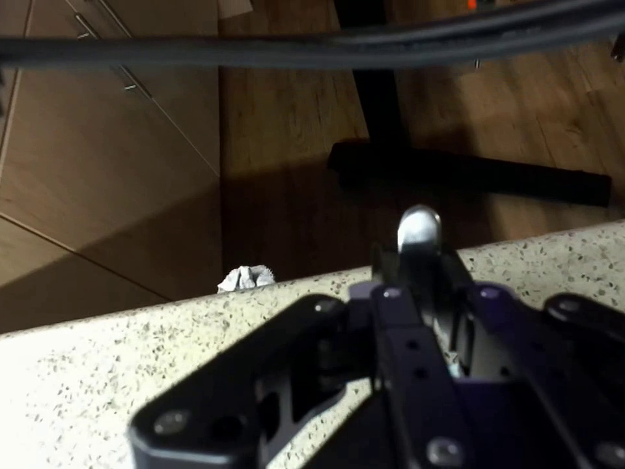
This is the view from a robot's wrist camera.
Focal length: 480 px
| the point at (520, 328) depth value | 10.5 cm |
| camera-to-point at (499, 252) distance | 28.1 cm |
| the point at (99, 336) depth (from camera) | 32.4 cm |
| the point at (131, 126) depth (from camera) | 88.2 cm |
